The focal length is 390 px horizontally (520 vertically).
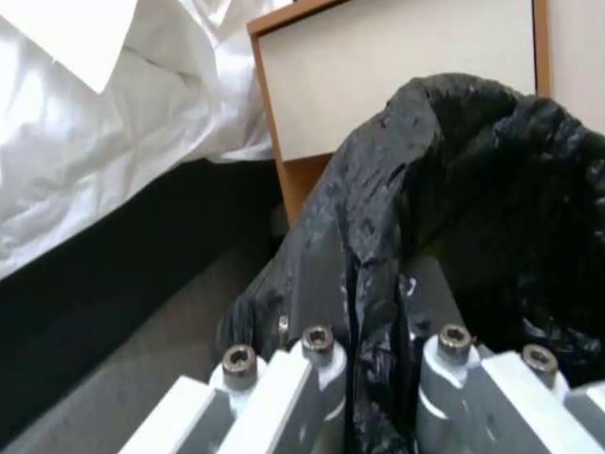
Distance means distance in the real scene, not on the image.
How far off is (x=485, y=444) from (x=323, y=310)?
41mm

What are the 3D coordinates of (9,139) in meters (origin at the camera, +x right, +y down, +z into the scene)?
(-0.269, -0.060, 0.378)

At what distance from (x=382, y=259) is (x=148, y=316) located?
1.696ft

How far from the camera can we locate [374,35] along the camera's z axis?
526 mm

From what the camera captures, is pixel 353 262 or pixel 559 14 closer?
pixel 353 262

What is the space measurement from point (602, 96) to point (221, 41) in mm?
682

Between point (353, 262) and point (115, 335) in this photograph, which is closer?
point (353, 262)

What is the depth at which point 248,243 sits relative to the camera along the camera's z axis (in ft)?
2.900

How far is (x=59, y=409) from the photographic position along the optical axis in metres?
0.448

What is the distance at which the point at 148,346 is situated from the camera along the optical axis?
578 millimetres

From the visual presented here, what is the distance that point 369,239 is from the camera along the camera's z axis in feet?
0.361

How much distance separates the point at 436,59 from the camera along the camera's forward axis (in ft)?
1.622

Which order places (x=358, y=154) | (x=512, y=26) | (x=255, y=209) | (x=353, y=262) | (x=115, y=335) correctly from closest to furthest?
(x=353, y=262), (x=358, y=154), (x=512, y=26), (x=115, y=335), (x=255, y=209)

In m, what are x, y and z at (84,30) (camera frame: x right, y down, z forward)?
(-0.201, -0.136, 0.380)

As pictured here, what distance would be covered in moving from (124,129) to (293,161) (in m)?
0.279

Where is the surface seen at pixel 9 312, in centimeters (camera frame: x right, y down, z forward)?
(-29.2, 6.5, 40.3)

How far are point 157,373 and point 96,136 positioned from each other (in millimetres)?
282

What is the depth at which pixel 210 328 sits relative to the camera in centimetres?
74.2

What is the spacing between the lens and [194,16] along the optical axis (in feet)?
1.503

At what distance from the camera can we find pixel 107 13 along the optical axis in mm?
377

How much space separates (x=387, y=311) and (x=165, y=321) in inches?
22.62

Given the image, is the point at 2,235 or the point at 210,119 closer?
the point at 2,235

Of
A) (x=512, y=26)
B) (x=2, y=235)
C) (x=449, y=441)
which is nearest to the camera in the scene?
(x=449, y=441)
